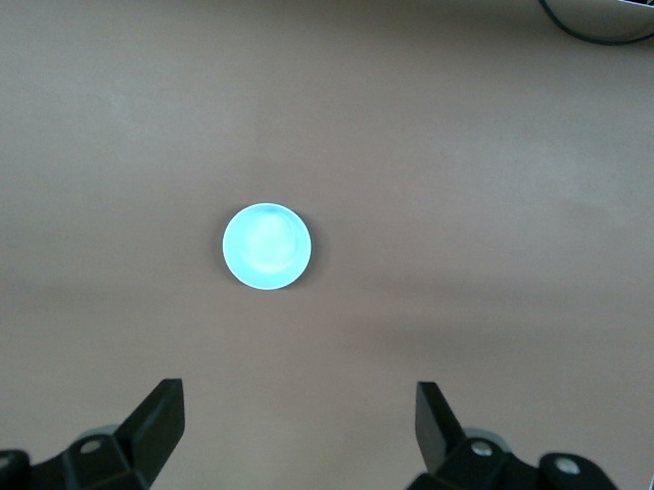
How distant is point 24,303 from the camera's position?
0.572 metres

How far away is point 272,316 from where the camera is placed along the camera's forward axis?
59.8 centimetres

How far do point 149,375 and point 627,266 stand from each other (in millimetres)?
765

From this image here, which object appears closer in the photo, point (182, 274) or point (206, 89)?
point (206, 89)

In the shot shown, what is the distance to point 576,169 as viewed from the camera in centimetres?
58.8

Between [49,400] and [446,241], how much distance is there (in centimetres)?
65.1

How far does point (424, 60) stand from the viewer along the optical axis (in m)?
0.549

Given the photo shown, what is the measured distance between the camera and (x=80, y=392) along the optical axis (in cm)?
60.0

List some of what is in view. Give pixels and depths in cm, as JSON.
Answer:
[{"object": "blue bowl", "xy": [267, 246], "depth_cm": 57.1}]

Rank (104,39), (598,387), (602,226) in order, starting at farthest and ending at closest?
(598,387) → (602,226) → (104,39)

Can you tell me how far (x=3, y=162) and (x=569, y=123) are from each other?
2.639ft

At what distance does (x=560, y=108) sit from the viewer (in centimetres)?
57.1

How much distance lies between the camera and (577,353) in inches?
25.10

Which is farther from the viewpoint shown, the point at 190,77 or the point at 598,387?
the point at 598,387

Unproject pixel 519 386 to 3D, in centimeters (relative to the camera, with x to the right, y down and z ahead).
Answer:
(31.0, 22.8, 64.0)

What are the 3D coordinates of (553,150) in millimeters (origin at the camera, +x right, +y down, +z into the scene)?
(331, -142, 581)

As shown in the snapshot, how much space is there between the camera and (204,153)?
553 mm

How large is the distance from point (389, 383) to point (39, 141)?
24.35 inches
